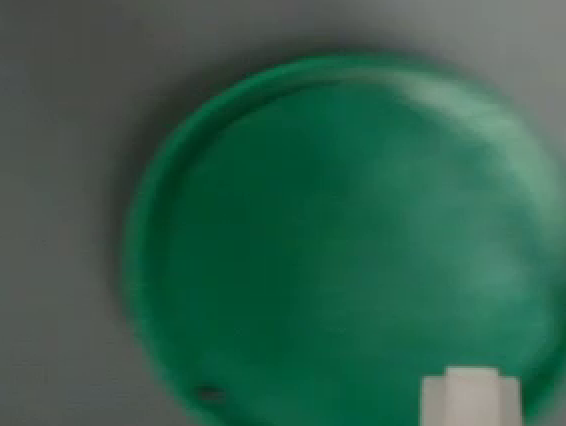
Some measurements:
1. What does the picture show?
A blurry view of a round green dish or lid on a plain grey surface, with a pale blocky part at the bottom edge.
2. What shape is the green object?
Round, with a raised rim
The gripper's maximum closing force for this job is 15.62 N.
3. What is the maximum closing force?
The maximum closing force is 15.62 N.
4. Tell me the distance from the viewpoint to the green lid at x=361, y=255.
It's 0.228 m away.
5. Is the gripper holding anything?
It doesn't appear to be holding anything, though its tip is only partly in view.
